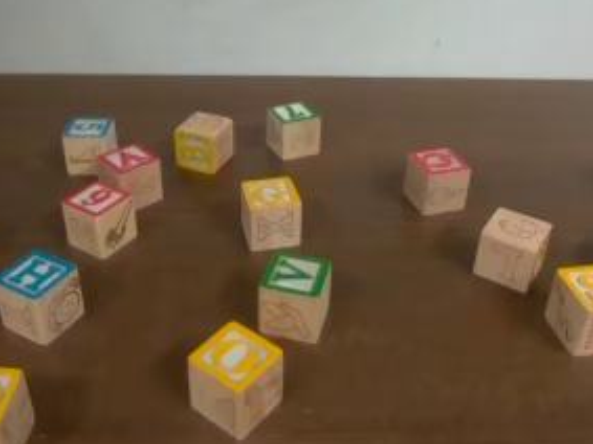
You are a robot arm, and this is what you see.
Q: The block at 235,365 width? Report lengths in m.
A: Around 0.043 m
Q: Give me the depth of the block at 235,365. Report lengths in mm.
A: Around 287 mm
